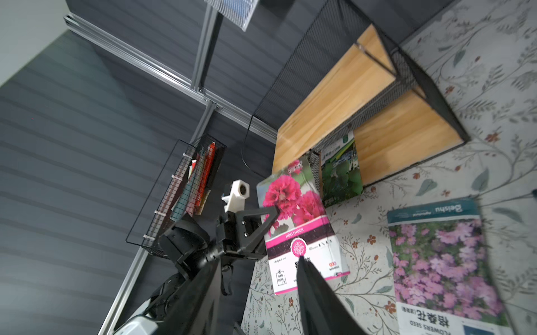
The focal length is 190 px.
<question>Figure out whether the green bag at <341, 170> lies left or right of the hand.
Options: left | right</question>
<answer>right</answer>
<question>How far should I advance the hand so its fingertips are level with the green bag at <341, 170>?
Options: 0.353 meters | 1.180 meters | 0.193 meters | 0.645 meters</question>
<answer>0.353 meters</answer>
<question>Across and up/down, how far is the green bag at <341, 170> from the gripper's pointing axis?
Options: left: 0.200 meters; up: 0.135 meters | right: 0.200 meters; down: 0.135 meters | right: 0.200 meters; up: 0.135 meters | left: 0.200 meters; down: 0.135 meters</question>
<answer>right: 0.200 meters; down: 0.135 meters</answer>
